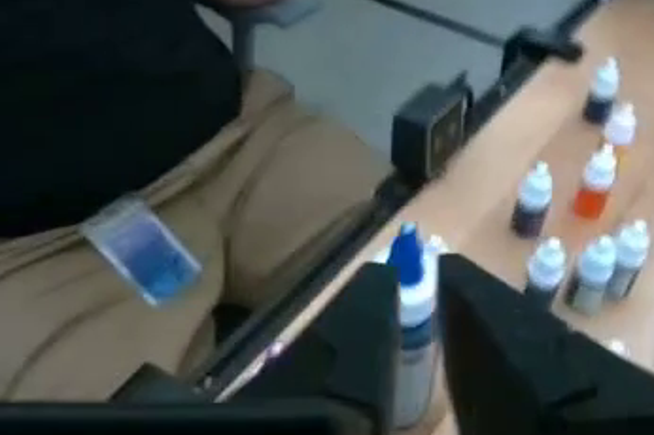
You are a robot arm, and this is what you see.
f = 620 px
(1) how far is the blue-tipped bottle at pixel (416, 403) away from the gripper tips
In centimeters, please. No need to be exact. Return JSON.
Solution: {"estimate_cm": 18}
